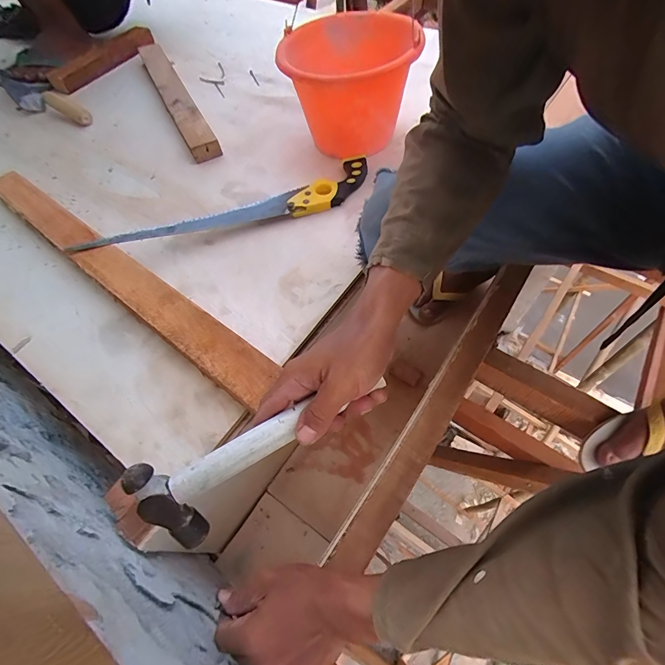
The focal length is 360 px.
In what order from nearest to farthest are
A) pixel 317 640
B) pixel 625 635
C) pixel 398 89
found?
pixel 625 635 → pixel 317 640 → pixel 398 89

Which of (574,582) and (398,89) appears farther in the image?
(398,89)

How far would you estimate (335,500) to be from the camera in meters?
0.62

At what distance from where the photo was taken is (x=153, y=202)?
67.9cm

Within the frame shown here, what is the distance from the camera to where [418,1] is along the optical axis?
4.170 feet

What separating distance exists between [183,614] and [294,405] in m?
0.24

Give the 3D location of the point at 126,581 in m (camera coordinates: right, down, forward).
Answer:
(-0.183, 0.221, 0.321)

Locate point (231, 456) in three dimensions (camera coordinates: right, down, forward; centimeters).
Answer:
(-8.3, 10.2, 29.8)

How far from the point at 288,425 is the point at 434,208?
231 millimetres

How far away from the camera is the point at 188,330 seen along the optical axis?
46.0cm

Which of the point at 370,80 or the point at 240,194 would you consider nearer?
the point at 370,80

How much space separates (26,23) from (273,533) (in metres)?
1.26

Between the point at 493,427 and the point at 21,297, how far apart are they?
0.87m

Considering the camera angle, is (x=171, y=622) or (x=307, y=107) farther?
(x=307, y=107)

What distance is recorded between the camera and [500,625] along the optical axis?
0.23 metres

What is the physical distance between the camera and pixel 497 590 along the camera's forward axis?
0.24m

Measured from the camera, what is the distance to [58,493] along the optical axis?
37.9cm

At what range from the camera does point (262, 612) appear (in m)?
0.30

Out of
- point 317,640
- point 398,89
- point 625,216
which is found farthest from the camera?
point 398,89

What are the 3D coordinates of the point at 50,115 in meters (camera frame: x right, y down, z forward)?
(-0.625, -0.482, 0.804)

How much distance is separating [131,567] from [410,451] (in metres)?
0.30

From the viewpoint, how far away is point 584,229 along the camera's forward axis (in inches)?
16.42

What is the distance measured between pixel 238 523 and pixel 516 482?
20.60 inches
